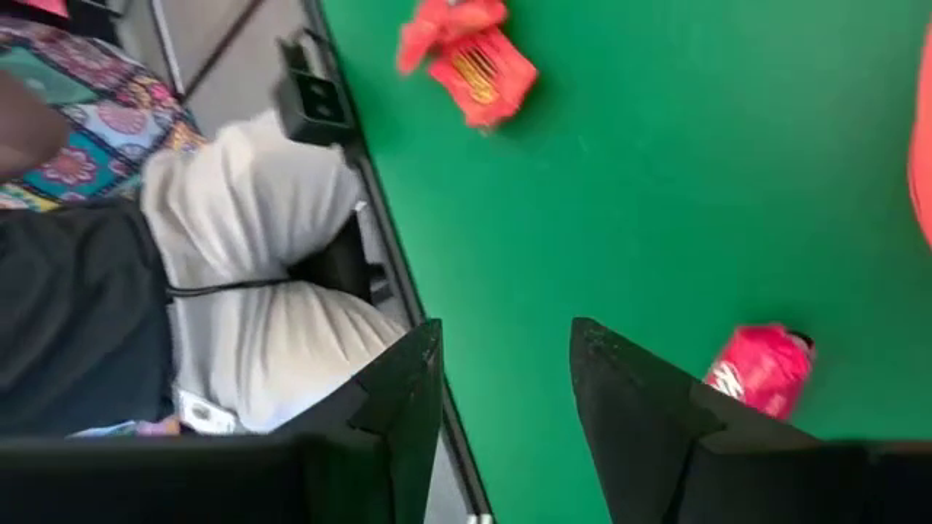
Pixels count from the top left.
After rotating this photo by 360 degrees, is the red KitKat packet near x=481, y=67 to the left or right of the red candy packet near x=762, y=368?
(A) left
(B) right

A

Suppose you stand behind the camera facing the same way. Which shoulder, right or left, is the red candy packet near x=762, y=368 closer to?
(A) right
(B) left

A

